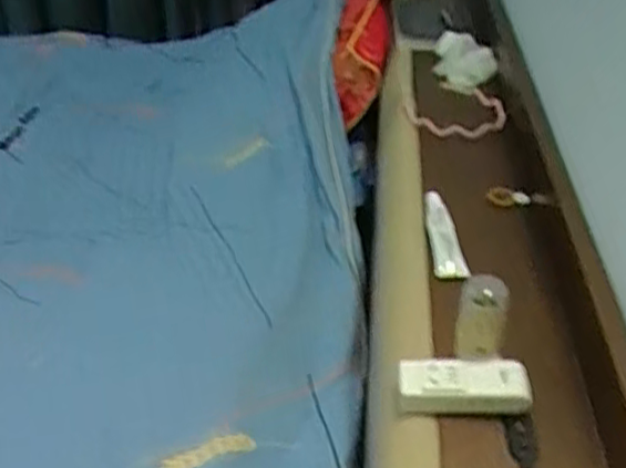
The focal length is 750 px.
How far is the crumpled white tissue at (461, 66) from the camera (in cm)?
108.3
